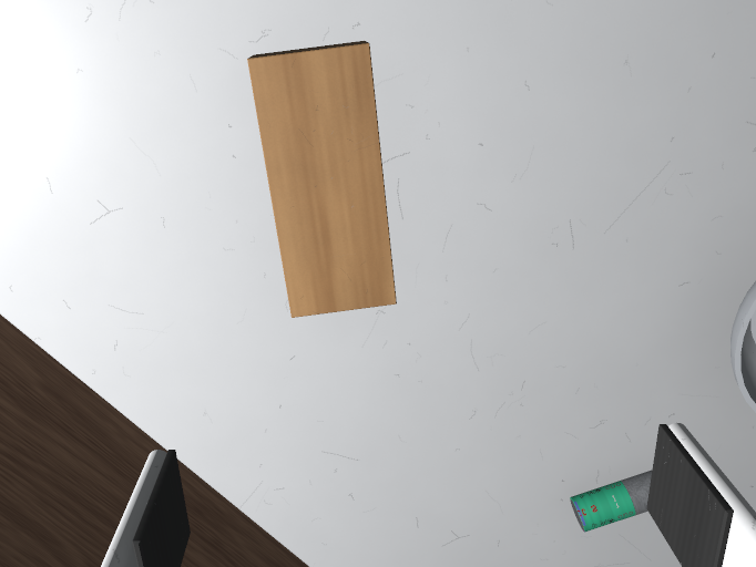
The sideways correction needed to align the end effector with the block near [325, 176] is 0.022m left.
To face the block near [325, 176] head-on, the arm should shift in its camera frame up.
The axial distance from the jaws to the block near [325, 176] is 0.188m.
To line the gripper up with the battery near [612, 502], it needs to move 0.141m right.
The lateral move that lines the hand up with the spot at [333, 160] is 0.018m left.
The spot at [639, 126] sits 0.264m from the gripper's fingertips.
